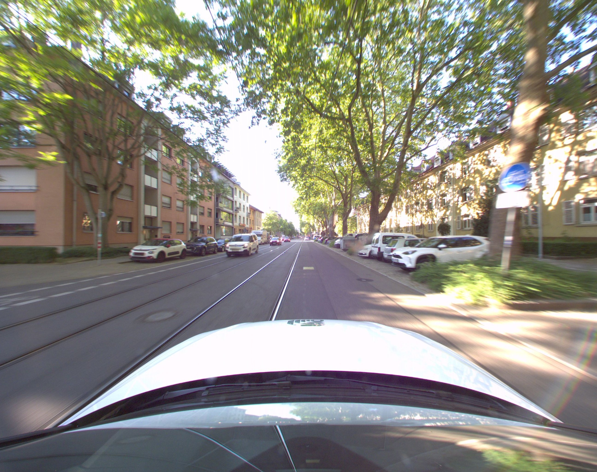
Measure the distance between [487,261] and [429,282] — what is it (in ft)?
5.25

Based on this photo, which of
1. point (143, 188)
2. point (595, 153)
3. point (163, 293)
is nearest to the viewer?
point (163, 293)

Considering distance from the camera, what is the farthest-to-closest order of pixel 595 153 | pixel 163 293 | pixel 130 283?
pixel 595 153 > pixel 130 283 > pixel 163 293

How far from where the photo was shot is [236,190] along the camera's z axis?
172 ft

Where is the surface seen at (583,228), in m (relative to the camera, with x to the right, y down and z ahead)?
(17.71, -0.35, 14.10)

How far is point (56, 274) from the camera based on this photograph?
9378 millimetres

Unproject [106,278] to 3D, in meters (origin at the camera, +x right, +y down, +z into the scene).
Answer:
(-7.60, 1.66, 8.64)

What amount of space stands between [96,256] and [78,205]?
462 centimetres

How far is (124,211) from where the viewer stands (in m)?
19.5

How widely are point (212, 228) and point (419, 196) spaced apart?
33.8 m

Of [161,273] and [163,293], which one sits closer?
[163,293]

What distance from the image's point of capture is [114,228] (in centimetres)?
1847

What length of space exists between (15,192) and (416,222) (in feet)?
138

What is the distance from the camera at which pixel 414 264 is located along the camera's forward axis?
863 centimetres

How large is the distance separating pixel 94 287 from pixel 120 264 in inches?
269

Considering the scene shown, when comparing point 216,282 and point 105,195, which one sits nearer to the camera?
point 216,282

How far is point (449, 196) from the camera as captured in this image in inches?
1054

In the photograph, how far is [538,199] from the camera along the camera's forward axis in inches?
661

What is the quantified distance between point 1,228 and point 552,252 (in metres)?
34.6

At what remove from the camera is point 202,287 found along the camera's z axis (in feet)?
22.0

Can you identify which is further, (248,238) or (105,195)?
(248,238)

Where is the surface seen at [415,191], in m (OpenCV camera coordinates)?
(17.78, -6.71, 35.34)

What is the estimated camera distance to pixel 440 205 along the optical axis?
93.2 feet
